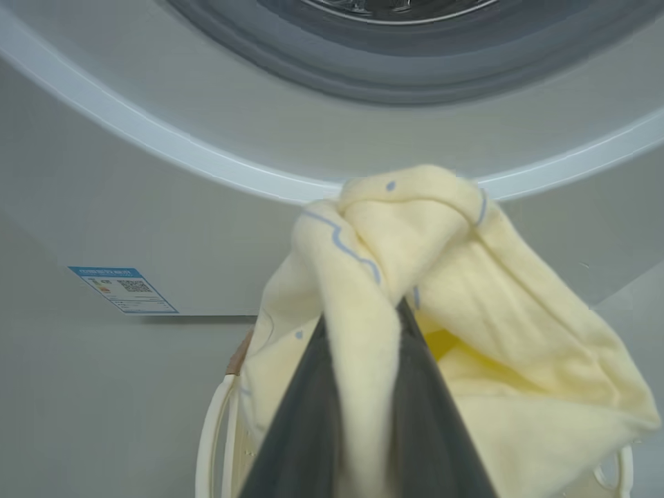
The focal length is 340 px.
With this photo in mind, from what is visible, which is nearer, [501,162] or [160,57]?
[160,57]

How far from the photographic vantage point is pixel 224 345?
429 millimetres

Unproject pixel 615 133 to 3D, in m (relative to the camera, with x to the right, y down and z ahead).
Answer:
(0.181, -0.074, 0.197)

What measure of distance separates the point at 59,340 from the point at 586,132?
1.887 ft

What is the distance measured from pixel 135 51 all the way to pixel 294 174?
0.110 metres

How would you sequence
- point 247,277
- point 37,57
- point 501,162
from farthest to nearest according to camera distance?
point 247,277 > point 501,162 > point 37,57

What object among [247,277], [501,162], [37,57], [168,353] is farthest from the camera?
[168,353]

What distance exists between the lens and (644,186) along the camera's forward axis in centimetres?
21.4

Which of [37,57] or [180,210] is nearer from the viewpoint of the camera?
[37,57]

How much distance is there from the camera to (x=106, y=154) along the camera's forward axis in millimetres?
214

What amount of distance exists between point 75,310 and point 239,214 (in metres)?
0.343

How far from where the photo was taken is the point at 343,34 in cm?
18.2

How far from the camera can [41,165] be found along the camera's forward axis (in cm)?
22.5

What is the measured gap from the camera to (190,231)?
27.5cm

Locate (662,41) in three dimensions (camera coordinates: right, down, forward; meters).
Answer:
(0.170, -0.108, 0.151)

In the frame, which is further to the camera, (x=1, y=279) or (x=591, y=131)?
(x=1, y=279)

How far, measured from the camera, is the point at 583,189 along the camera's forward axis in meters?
0.220

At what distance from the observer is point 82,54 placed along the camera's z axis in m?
0.181

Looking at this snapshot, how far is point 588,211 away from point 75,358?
1.803 feet

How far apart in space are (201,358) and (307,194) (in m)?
0.279

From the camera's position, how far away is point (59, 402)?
398 mm

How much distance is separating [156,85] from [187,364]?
326 millimetres

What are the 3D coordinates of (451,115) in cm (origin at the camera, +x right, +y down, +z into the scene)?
(7.2, -8.0, 19.8)
